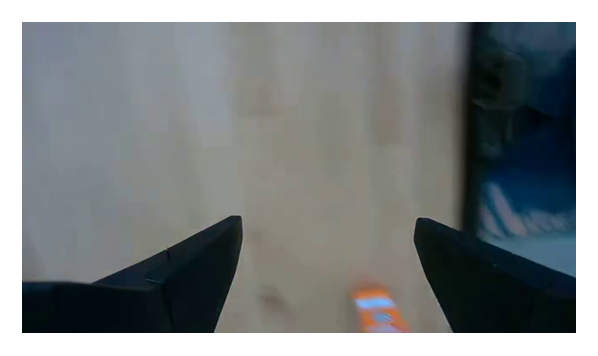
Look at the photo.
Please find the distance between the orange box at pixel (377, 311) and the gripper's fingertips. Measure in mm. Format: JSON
{"estimate_mm": 228}
